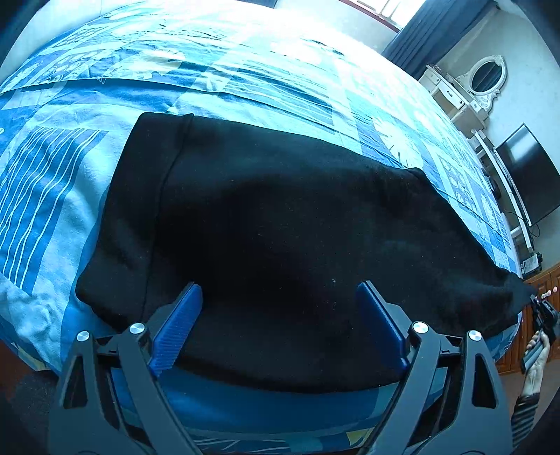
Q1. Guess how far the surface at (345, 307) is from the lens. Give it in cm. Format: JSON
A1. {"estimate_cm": 12.2}

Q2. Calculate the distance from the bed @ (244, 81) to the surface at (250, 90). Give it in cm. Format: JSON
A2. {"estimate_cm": 2.5}

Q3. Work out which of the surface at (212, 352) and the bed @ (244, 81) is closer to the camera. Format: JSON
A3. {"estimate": "surface at (212, 352)"}

